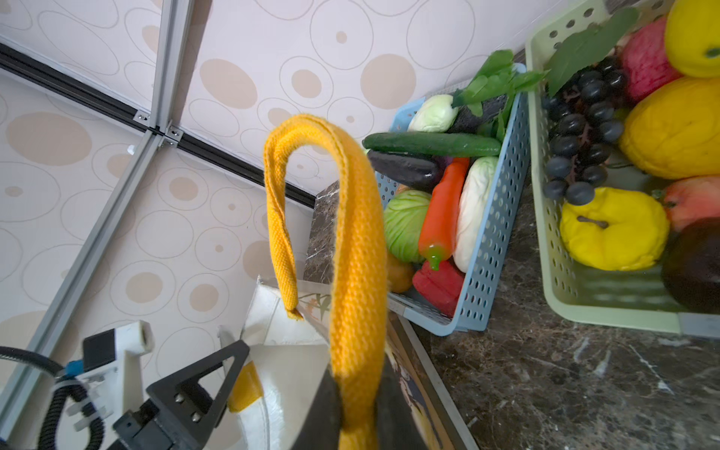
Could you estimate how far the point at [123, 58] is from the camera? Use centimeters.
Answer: Approx. 48.2 cm
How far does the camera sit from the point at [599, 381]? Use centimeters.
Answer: Approx. 21.8 cm
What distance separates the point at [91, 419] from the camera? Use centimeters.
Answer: Approx. 22.5 cm
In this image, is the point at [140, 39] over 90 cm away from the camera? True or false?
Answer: False
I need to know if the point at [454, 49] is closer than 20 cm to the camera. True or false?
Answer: False
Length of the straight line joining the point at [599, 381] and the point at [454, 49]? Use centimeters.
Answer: Approx. 44.8 cm
